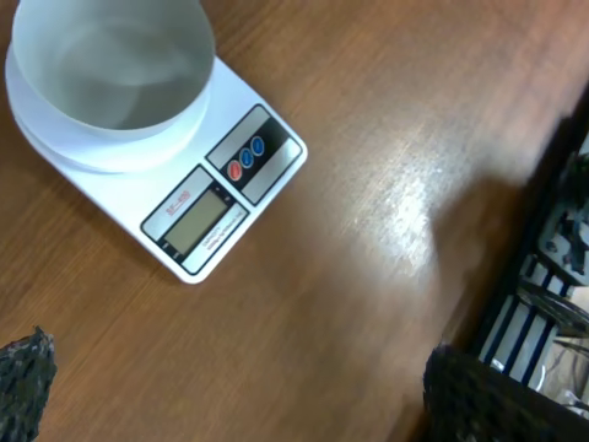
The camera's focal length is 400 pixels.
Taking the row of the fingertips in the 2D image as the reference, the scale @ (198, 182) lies above it.
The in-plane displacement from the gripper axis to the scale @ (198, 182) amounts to 3.6 centimetres left and 3.6 centimetres down.
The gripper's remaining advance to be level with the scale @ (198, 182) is 21.7 centimetres.
